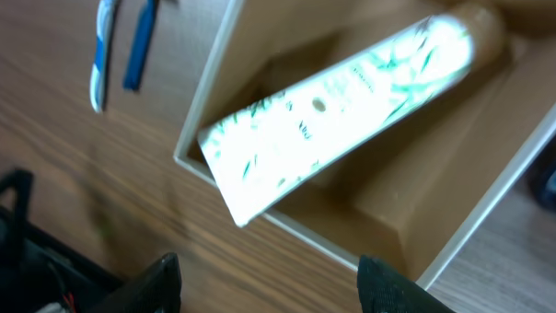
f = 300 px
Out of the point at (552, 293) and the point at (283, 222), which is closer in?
point at (283, 222)

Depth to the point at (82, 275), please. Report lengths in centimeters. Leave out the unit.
37.7

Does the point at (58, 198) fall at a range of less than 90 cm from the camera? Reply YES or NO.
YES

